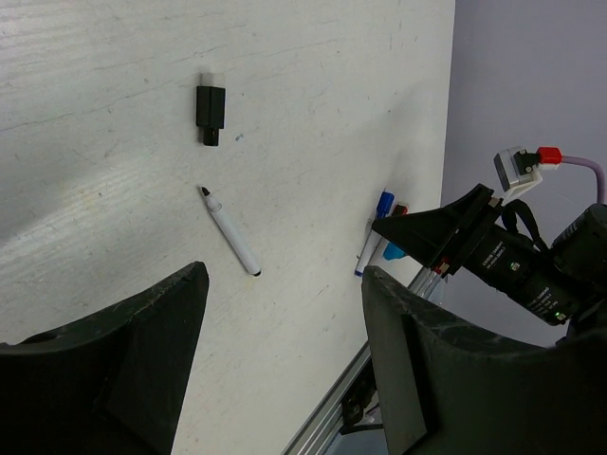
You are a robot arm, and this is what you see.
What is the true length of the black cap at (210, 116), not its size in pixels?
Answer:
Approx. 3.3 cm
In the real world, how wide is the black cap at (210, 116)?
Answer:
Approx. 1.6 cm
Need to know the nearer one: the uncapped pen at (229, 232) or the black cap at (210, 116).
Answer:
The black cap
